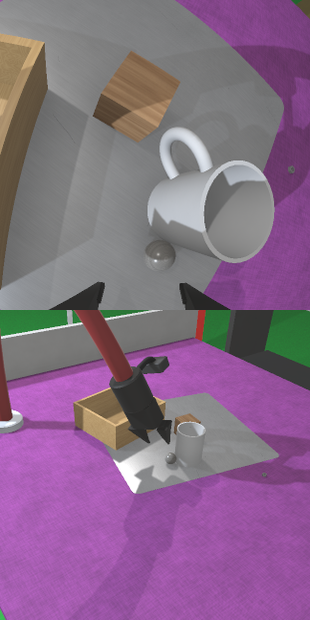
how far away is the mug near <225, 204> from the cube near <136, 98>
(1) 12.1 cm
(2) 23.9 cm
(1)
Which one is less deep in the scene, the surface at <275, 182> or the mug near <225, 204>?
(1) the mug near <225, 204>
(2) the surface at <275, 182>
(1)
As seen in the photo, which lies farther from the camera: the surface at <174, 215> or the surface at <297, 80>?
(1) the surface at <174, 215>
(2) the surface at <297, 80>
(2)
What's the camera's distance to the ball near <159, 255>?
(1) 17.7 cm
(2) 54.4 cm
(3) 31.0 cm
(4) 95.4 cm
(1)
In this picture, how far from the camera is the surface at <179, 131>?
(1) 7.9 cm
(2) 16.0 cm
(3) 11.2 cm
(2)
what is distance of the cube near <136, 98> to the camera
(1) 17.1 cm
(2) 25.5 cm
(1)
